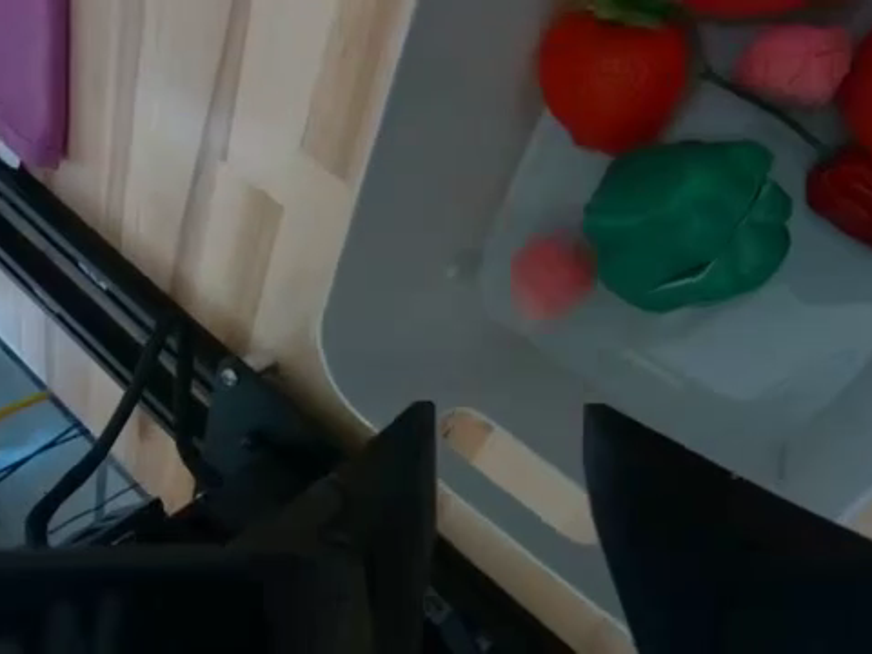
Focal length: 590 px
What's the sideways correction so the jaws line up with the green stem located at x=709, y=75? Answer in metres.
right: 0.062 metres
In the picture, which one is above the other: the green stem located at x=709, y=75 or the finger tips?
the green stem located at x=709, y=75
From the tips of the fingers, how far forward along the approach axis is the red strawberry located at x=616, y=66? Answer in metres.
0.069 metres
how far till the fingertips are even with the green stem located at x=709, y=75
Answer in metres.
0.086 metres
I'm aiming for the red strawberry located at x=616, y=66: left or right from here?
right
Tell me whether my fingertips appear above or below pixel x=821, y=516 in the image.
above
